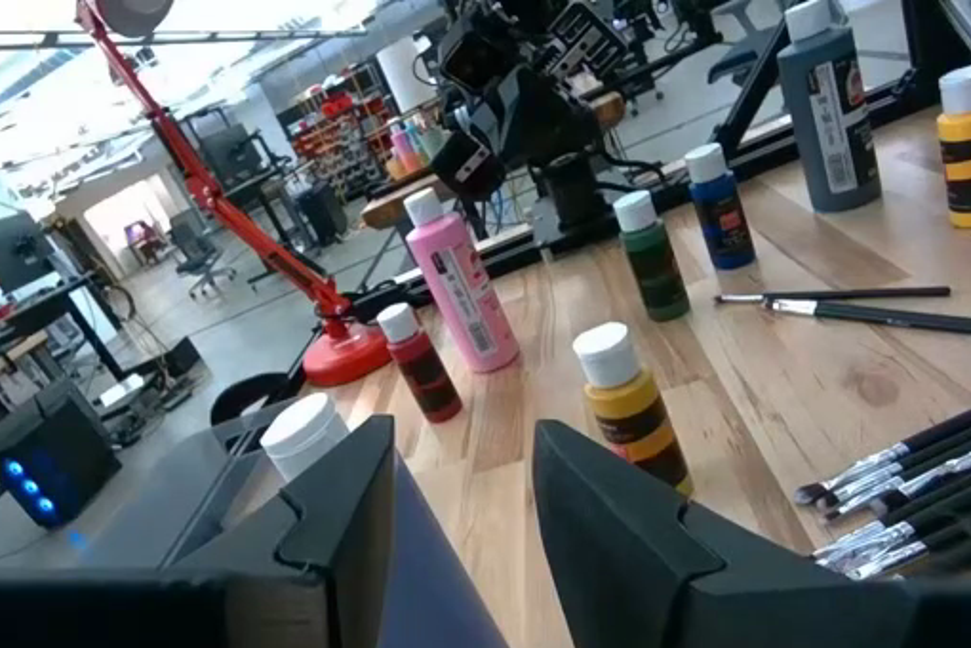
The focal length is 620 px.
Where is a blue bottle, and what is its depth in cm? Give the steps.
Pixel: (714, 189)
Opposite edges: (701, 148), (737, 268)
Size in pixels = √((737 - 701)² + (268 - 148)²) = 125 px
Physical size ≈ 10.3 cm
Depth = focal length × physical size / size in pixels = 620 × 10.3 / 125 = 51.1 cm
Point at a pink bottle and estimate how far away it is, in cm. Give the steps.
Pixel: (440, 239)
Opposite edges: (417, 192), (500, 366)
Size in pixels = √((500 - 417)² + (366 - 192)²) = 193 px
Physical size ≈ 16.4 cm
Depth = focal length × physical size / size in pixels = 620 × 16.4 / 193 = 52.7 cm
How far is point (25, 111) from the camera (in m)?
4.666
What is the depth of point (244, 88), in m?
5.133
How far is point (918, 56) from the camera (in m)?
0.595
